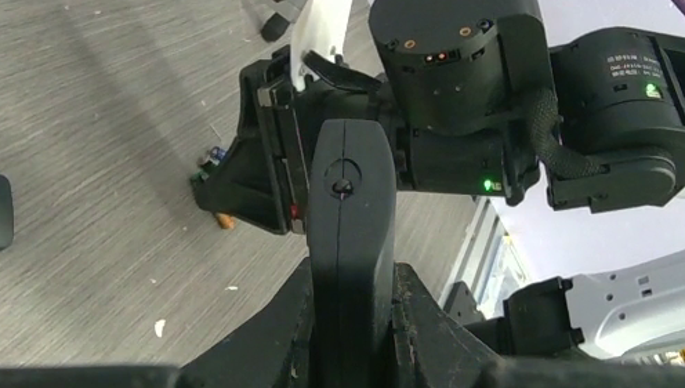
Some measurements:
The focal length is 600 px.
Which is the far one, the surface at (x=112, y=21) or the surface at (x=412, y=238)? Looks like the surface at (x=412, y=238).
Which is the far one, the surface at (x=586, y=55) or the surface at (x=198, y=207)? Looks like the surface at (x=198, y=207).
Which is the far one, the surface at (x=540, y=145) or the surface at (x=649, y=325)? Looks like the surface at (x=649, y=325).
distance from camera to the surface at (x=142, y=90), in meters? Estimated at 0.397 meters.
